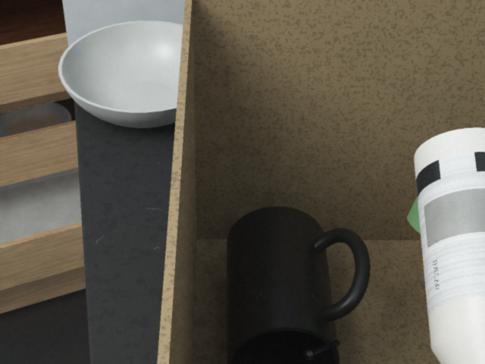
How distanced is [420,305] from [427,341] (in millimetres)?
33

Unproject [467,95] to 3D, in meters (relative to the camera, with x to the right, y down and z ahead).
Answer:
(0.156, -0.060, 0.591)

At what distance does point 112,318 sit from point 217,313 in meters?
0.076

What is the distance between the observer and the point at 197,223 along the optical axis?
0.666m

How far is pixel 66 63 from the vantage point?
800mm

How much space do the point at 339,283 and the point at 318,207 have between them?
0.200 feet

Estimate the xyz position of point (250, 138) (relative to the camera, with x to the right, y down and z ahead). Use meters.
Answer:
(0.006, -0.031, 0.612)

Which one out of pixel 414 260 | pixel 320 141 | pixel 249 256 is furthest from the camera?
pixel 414 260

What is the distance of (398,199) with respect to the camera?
0.653m

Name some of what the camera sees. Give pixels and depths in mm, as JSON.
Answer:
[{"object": "bowl", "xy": [126, 73], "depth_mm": 848}]

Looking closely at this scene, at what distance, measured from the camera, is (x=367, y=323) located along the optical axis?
2.018ft

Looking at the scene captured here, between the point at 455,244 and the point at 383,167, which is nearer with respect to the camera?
the point at 455,244

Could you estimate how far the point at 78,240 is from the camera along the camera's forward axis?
171.3 centimetres

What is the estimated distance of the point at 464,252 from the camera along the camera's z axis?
1.416 ft

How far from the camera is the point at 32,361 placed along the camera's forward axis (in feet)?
5.731

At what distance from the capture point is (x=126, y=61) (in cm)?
85.1

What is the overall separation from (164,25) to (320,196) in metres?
0.295
